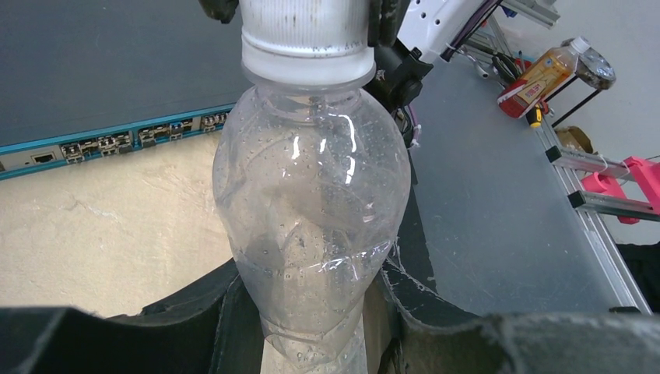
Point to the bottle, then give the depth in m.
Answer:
[310,202], 0.081 m

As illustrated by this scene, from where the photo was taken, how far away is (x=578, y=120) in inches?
83.73

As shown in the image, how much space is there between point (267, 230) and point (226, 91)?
362 millimetres

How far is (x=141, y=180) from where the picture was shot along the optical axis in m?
0.351

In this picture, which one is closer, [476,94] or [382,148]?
[382,148]

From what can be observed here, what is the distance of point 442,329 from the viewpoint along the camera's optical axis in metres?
0.041

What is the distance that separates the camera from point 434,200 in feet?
1.684

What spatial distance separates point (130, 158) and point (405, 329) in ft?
1.262

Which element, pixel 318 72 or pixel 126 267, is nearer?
pixel 318 72

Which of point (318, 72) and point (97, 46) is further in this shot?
point (97, 46)

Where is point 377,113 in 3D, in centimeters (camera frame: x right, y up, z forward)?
(1.2, 2.1, 9.2)

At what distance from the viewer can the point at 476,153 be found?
24.66 inches

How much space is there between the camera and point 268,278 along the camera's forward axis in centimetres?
9.1

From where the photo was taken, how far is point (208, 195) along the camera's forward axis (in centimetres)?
37.4

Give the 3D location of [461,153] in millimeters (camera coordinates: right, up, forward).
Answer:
(231, 62, 605)

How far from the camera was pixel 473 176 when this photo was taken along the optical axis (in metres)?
0.586

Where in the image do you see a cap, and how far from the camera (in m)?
(303, 39), 0.069 m

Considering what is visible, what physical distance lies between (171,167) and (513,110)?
707 millimetres

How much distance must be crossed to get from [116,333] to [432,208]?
49.3 cm
